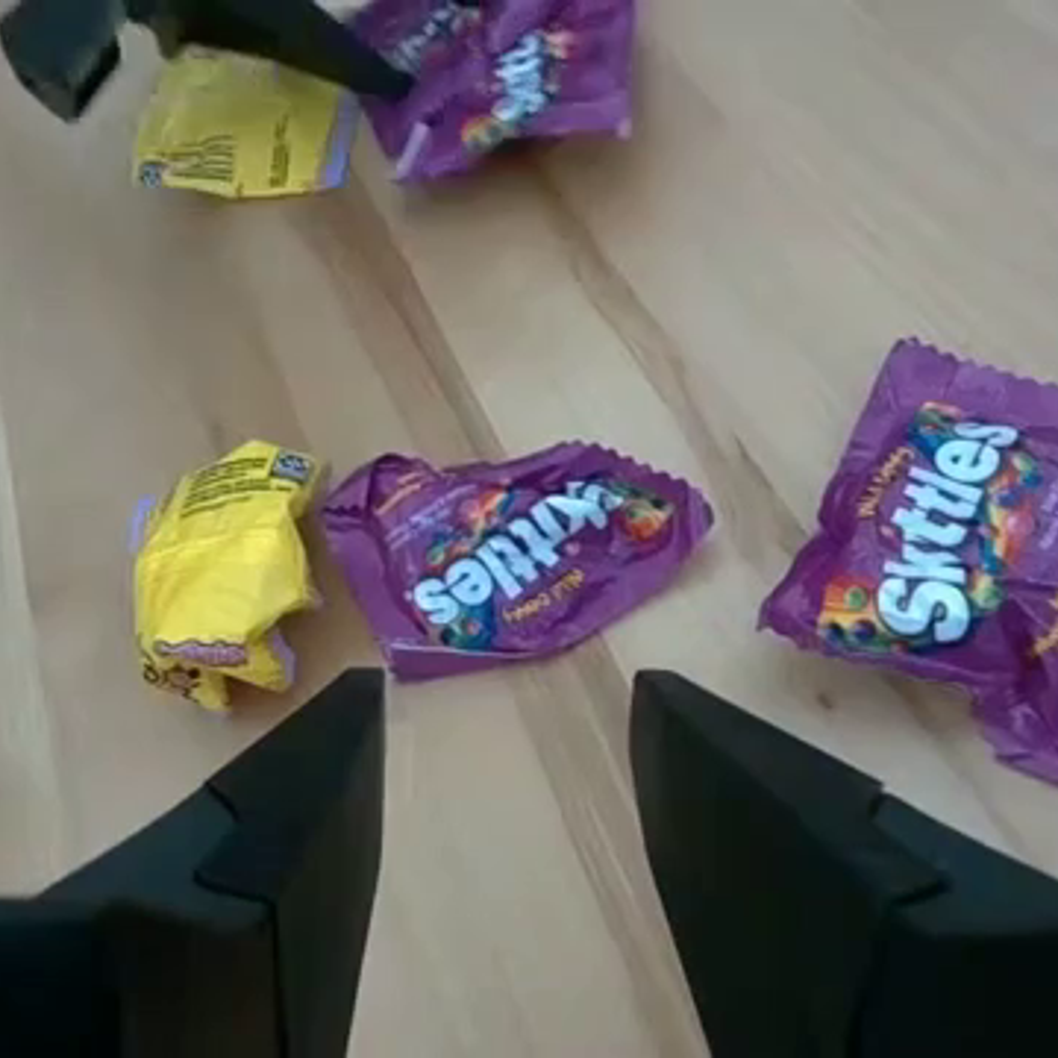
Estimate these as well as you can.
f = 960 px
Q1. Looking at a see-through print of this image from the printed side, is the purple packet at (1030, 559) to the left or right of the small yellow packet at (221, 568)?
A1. right

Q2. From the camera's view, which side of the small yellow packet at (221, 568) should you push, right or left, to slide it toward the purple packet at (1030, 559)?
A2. left

